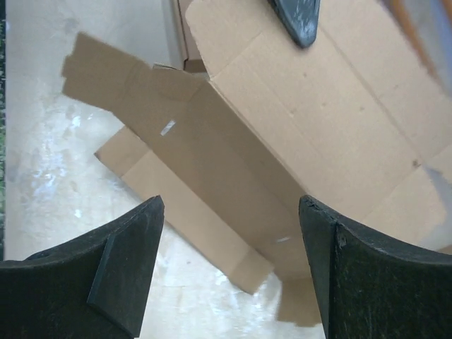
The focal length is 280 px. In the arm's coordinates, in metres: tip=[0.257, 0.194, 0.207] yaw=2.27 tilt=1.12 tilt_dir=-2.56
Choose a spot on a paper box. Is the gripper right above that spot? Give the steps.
Paper box: at (341, 121)
Spot straight below the gripper: (193, 219)
Error right in the picture ≈ 0.101 m
Error up in the picture ≈ 0.070 m
Picture right, in the arm's axes = (cos(yaw), sin(yaw)) = (cos(2.27), sin(2.27)) = (-0.644, 0.765)
Picture up, in the arm's axes = (-sin(yaw), cos(yaw)) = (-0.765, -0.644)
Move = error right × picture right + error up × picture up = 0.101 × (-0.644, 0.765) + 0.070 × (-0.765, -0.644) = (-0.119, 0.032) m
New position = tip + move = (0.257, 0.194) + (-0.119, 0.032) = (0.138, 0.226) m
Length of the move = √((-0.119)² + 0.032²) = 0.123 m
Lined up (within 0.02 m)? 0.123 ≥ 0.02, so no
